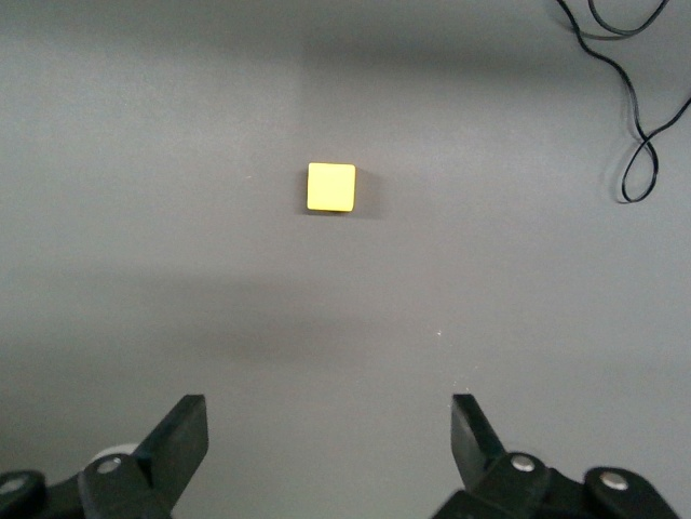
From where the picture was taken, the point at (42, 370) is about 57 centimeters away.
From where the picture was taken, the point at (604, 473) is about 10 centimeters away.
From where the picture was taken, the point at (590, 223) is about 51 centimeters away.
